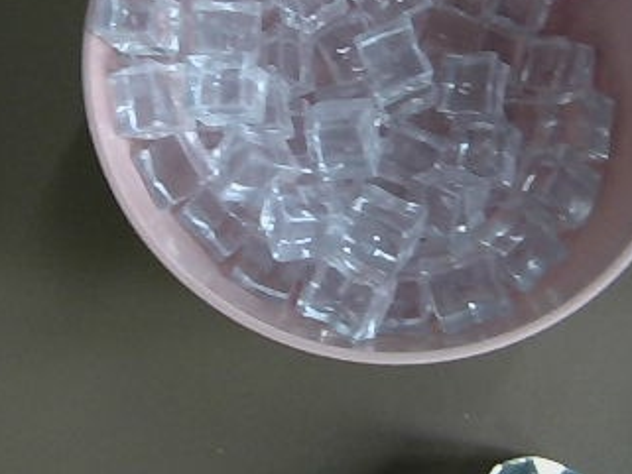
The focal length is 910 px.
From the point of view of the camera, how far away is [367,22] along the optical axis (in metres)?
0.364

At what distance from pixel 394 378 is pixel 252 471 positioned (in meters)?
0.069

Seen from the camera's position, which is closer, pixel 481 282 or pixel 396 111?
pixel 481 282

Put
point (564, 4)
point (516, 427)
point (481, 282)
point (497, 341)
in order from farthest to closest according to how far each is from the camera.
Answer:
point (516, 427) → point (564, 4) → point (481, 282) → point (497, 341)

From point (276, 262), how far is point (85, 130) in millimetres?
121

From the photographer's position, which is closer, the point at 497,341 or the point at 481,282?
the point at 497,341

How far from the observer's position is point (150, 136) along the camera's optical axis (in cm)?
33.5

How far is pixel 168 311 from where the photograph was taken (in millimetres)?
388

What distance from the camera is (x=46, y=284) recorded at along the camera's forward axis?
390mm

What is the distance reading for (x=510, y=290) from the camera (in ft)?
1.047

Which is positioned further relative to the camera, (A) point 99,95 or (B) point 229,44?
(B) point 229,44

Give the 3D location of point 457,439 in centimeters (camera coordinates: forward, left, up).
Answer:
(38.0, -5.7, -8.2)

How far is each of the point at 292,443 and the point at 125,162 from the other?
5.44 inches

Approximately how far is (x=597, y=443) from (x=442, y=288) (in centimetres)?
11.1

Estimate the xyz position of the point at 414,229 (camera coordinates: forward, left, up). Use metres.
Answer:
(0.333, -0.036, 0.003)

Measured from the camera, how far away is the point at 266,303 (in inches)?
12.51

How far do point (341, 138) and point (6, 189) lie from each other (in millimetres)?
153

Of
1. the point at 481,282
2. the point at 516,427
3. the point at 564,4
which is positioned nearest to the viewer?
the point at 481,282

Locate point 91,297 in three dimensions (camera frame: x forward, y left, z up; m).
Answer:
(0.389, 0.096, -0.026)

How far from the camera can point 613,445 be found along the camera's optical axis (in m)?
0.380

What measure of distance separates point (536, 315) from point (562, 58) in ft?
0.354

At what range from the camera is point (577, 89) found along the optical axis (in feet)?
1.124

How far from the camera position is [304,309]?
0.321 metres
